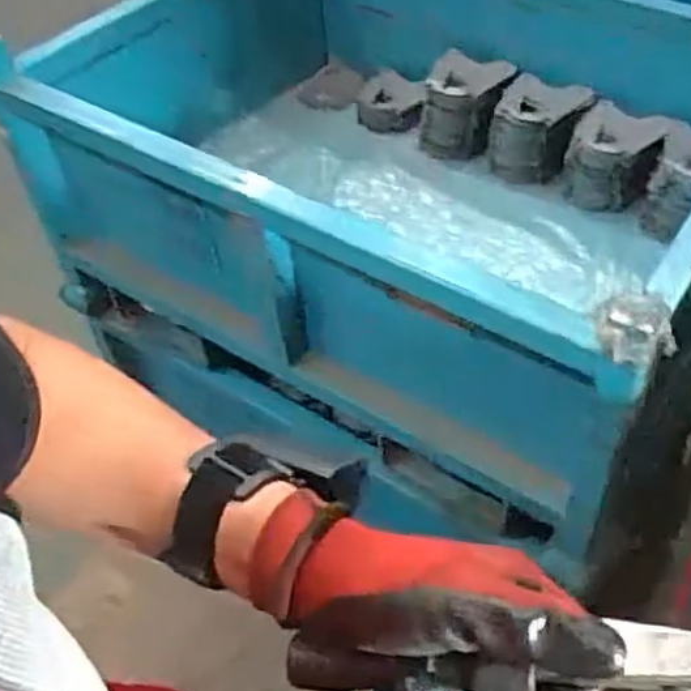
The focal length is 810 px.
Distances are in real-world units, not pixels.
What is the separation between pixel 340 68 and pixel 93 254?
1.835 ft

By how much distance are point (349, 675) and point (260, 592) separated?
51 mm

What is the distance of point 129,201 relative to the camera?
109.7 centimetres

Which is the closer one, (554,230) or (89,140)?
(89,140)

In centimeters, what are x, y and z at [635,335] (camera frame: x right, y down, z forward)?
(25.0, -0.9, 67.4)

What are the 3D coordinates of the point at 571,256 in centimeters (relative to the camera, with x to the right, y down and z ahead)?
(34.2, -13.5, 118.4)

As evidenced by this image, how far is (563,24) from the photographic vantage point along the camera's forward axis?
1247 millimetres

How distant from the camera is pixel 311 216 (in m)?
0.866

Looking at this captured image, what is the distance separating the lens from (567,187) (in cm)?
127.2

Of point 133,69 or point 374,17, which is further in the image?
point 374,17

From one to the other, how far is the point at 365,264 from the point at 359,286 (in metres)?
0.118

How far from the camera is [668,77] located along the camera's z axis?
1.223 m

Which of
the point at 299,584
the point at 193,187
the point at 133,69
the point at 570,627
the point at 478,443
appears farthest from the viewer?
the point at 133,69

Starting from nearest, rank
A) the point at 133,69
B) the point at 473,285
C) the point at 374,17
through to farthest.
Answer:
the point at 473,285 < the point at 133,69 < the point at 374,17

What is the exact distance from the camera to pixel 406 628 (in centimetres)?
31.8

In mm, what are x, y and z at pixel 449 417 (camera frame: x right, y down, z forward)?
(142, 95, 1085)

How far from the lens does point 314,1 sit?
1429 millimetres

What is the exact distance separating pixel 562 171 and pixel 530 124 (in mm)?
93

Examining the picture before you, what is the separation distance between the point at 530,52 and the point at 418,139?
243 millimetres

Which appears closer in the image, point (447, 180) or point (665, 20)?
point (665, 20)

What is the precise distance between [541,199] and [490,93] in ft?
0.623

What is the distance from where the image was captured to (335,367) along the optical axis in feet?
3.638

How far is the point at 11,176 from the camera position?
1.144 meters
